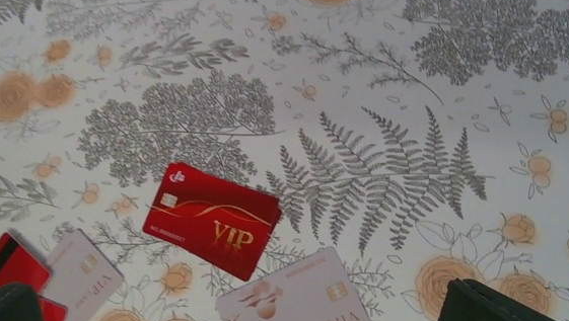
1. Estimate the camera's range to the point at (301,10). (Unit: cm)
34.3 centimeters
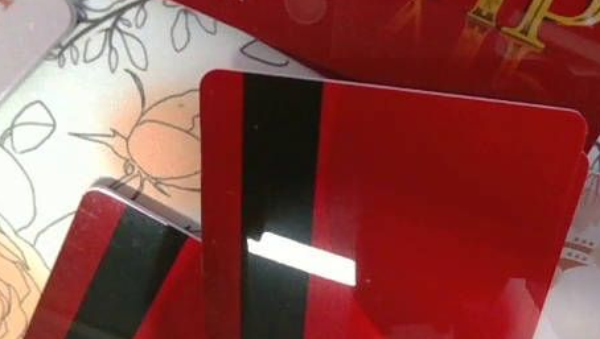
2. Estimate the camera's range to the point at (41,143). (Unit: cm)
9.4 centimeters
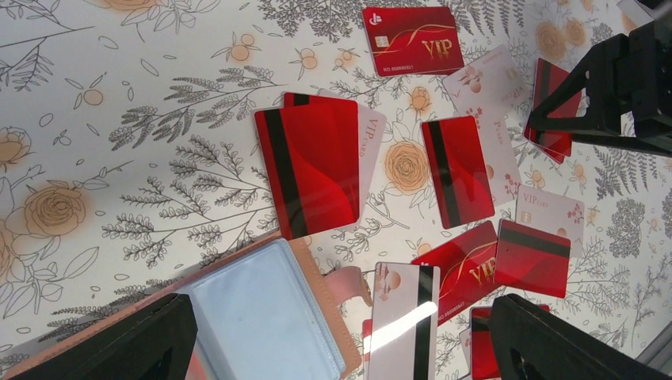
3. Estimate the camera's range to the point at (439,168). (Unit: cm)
26.9 centimeters
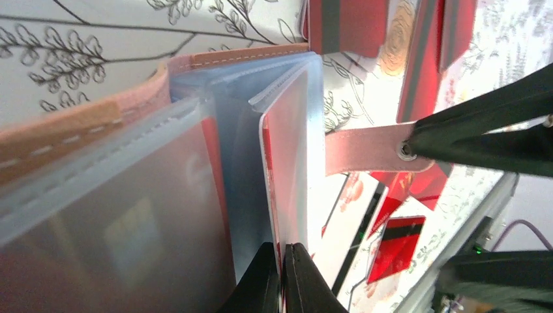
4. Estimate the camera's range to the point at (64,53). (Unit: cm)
6.3 centimeters
